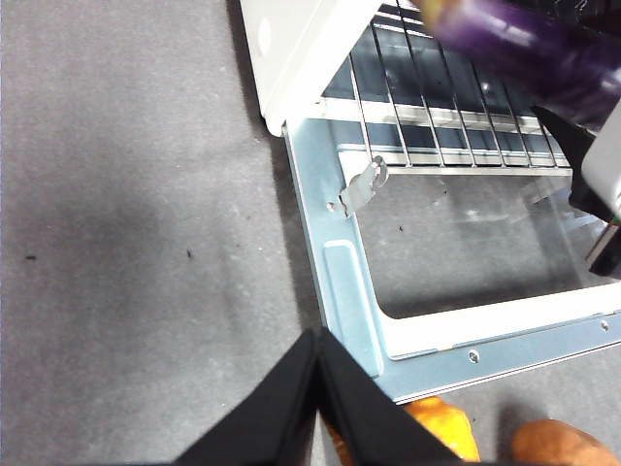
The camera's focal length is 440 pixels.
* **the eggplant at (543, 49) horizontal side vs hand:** right
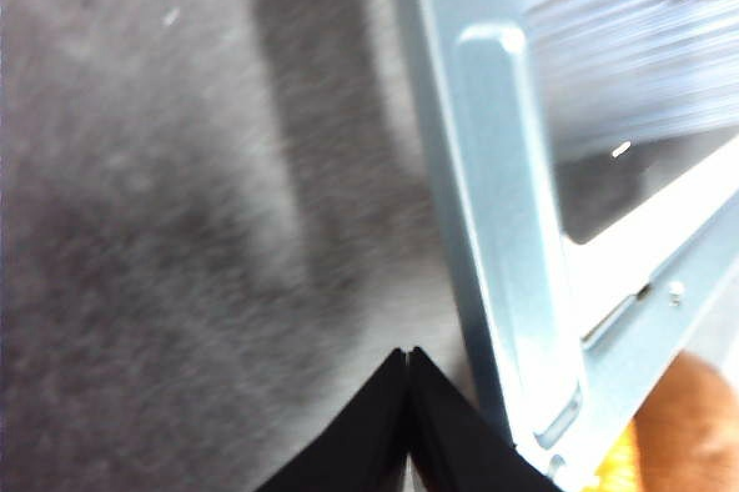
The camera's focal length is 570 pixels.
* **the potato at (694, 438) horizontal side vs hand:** right
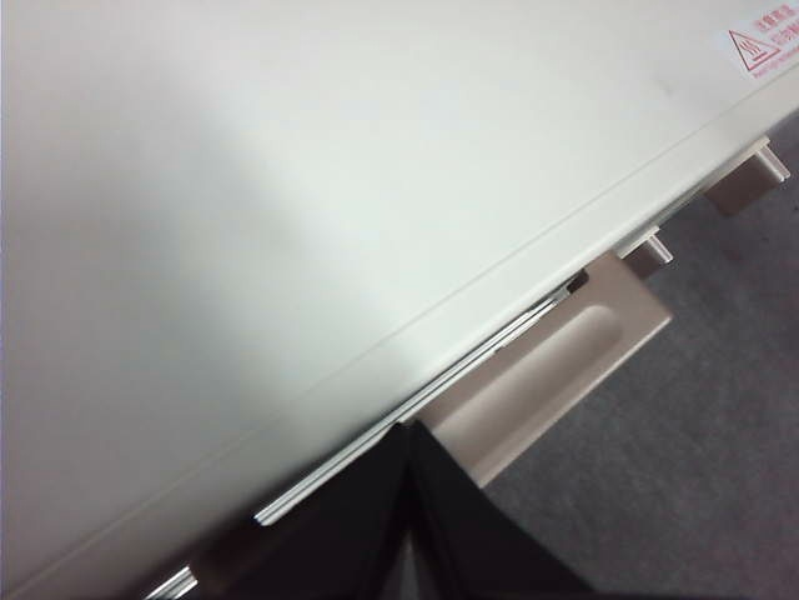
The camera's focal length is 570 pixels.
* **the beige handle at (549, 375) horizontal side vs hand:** right
